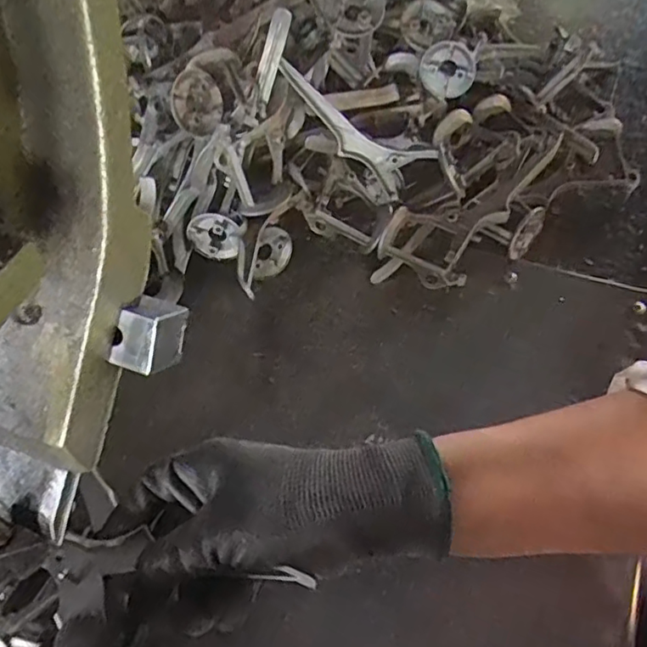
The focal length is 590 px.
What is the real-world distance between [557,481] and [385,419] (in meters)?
0.143

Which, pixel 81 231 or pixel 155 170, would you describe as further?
pixel 155 170

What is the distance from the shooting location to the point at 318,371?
421mm

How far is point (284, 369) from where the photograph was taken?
0.426m

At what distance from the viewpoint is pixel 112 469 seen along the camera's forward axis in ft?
1.285

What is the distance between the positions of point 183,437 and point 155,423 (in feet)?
0.076

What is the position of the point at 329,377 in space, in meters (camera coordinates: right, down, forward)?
(0.004, 0.038, 0.417)

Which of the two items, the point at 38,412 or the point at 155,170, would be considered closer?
the point at 38,412

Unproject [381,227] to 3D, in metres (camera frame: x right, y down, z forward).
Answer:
(0.045, -0.074, 0.458)

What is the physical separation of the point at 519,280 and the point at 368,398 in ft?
0.522

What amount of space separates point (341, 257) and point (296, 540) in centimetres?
27.1

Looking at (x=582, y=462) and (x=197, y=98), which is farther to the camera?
(x=197, y=98)

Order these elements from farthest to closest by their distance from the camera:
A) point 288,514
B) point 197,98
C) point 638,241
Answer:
point 638,241 → point 197,98 → point 288,514

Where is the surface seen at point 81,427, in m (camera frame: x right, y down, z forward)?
(-0.082, 0.035, 0.201)

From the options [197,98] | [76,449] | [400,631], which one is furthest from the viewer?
[197,98]

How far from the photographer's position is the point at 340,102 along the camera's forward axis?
0.470m

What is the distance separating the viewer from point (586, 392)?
15.95 inches

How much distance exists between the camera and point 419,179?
0.559 metres

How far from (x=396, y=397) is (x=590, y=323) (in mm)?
159

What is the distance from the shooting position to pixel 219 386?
0.420 metres

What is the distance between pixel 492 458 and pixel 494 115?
1.254 ft

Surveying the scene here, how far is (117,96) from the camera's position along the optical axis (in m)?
0.166

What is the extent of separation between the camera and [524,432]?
291mm
